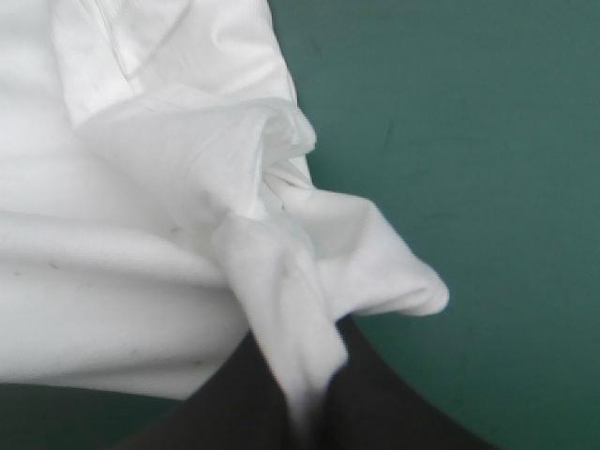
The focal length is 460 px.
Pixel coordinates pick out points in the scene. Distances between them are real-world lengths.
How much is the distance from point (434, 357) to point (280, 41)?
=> Somewhere around 16.9 cm.
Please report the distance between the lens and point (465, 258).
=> 22.1 cm.
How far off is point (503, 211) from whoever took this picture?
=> It's roughly 22.0 cm from the lens.
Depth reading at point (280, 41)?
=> Approximately 22.5 cm.
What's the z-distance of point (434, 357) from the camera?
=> It's 22.4 cm away.
